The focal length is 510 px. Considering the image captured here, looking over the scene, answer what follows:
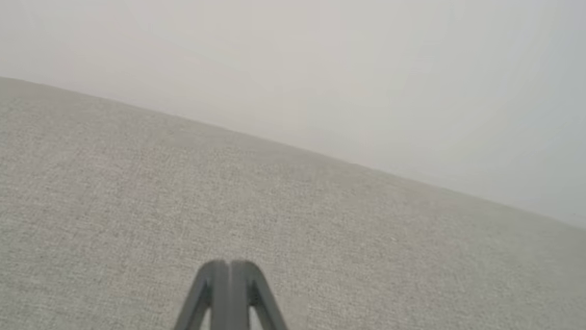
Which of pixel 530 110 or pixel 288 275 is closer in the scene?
pixel 288 275

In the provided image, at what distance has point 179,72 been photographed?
2.163 ft

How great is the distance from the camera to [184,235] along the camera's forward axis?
32.2 cm

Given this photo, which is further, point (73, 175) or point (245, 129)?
point (245, 129)

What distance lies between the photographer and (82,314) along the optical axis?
0.805 ft

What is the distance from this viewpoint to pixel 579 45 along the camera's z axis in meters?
0.663

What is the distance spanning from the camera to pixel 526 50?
2.181 ft

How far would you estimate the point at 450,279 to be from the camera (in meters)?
0.361

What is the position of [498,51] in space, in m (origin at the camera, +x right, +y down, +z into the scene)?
(0.250, -0.141, 0.665)

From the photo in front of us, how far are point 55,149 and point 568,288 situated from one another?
405 mm

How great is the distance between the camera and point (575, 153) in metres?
0.741

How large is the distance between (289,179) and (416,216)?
0.360 ft

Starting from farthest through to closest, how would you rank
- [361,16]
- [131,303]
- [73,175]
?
1. [361,16]
2. [73,175]
3. [131,303]

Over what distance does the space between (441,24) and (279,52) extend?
0.198 meters

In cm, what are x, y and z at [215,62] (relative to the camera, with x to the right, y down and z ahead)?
(-10.1, -13.2, 65.5)

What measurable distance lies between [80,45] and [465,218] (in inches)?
19.72

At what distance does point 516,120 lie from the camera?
712 mm

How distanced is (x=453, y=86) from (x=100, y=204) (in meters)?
0.503

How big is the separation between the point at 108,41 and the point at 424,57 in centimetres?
39.9

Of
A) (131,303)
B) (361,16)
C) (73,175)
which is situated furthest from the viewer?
(361,16)

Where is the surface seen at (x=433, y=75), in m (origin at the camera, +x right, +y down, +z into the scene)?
(0.175, -0.114, 0.676)

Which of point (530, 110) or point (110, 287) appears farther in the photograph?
point (530, 110)

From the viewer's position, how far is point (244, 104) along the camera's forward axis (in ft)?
2.239
